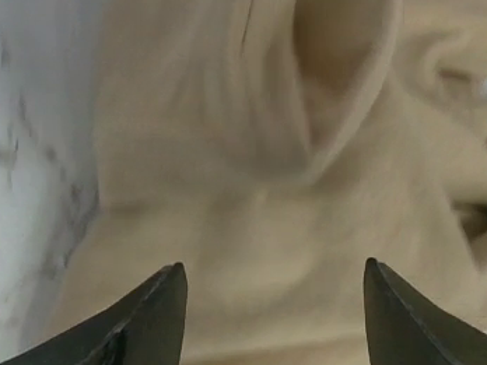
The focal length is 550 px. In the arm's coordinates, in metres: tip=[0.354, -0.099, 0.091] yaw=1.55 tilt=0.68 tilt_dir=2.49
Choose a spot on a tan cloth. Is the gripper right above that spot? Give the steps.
Tan cloth: pixel (308, 21)
Where the gripper would land: (204, 209)
Offset right in the picture ≈ 0.046 m
Offset up in the picture ≈ 0.064 m
Picture right, in the arm's axes = (cos(yaw), sin(yaw)) = (cos(1.55), sin(1.55)) = (0.021, 1.000)
Picture up, in the arm's axes = (-sin(yaw), cos(yaw)) = (-1.000, 0.021)
Move = offset right * picture right + offset up * picture up = 0.046 * (0.021, 1.000) + 0.064 * (-1.000, 0.021) = (-0.063, 0.047) m
Goal = tip + move = (0.354, -0.099) + (-0.063, 0.047) = (0.291, -0.052) m
Length of the move = sqrt((-0.063)^2 + 0.047^2) = 0.079 m
Lined up (within 0.02 m)? 0.079 >= 0.02, so no
